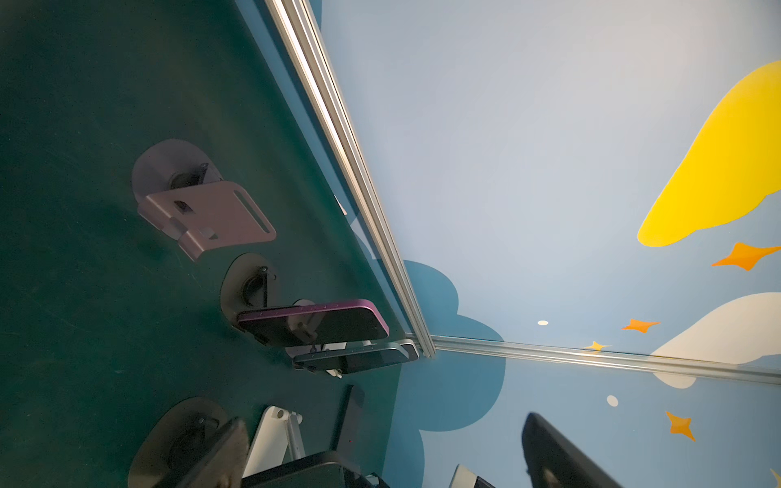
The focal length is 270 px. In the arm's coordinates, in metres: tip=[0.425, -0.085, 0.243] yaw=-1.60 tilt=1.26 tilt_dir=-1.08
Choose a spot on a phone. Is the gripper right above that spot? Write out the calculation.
Phone: pixel (351, 321)
Going straight down, the gripper lands at: (40, 364)
Error right in the image ≈ 0.146 m
Error up in the image ≈ 0.011 m
Image right, in the arm's axes = (cos(yaw), sin(yaw)) = (cos(-1.60), sin(-1.60)) = (-0.029, -1.000)
Image up, in the arm's axes = (-sin(yaw), cos(yaw)) = (1.000, -0.029)
Move = error right × image right + error up × image up = 0.146 × (-0.029, -1.000) + 0.011 × (1.000, -0.029) = (0.007, -0.146) m
Goal = tip + move = (0.425, -0.085) + (0.007, -0.146) = (0.432, -0.231) m
Distance to move = √(0.007² + (-0.146)²) = 0.146 m
Lined up (within 0.02 m)? 0.146 ≥ 0.02, so no
